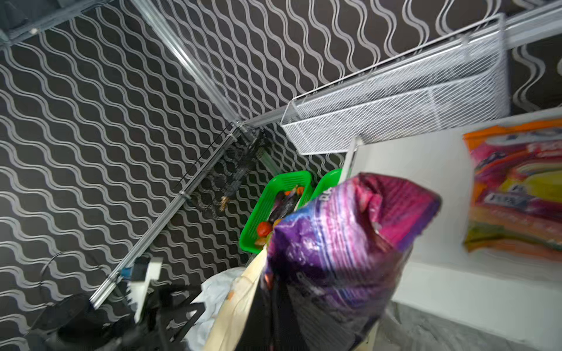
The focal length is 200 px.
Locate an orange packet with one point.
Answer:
[517,187]

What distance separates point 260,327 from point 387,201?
61 millimetres

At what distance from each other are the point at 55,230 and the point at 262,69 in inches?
28.23

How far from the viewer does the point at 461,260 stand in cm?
19.3

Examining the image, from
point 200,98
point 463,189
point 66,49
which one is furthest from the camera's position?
point 200,98

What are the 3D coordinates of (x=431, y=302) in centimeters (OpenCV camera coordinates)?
(25.7, 19.8, 31.3)

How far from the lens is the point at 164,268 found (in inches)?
27.66

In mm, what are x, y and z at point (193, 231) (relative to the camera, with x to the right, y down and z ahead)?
(-301, 224, 766)

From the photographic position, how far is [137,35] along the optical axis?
0.651 meters

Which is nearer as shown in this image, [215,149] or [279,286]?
[279,286]

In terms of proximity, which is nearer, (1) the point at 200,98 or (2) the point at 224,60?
(2) the point at 224,60

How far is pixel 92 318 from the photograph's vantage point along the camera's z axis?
31.0cm

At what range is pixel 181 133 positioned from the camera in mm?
738

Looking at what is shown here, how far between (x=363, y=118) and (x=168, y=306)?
506 mm

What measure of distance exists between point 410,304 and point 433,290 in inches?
1.63

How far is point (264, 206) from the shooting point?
0.938 m

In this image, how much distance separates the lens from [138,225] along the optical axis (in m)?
0.649

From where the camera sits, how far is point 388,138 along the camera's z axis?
362mm
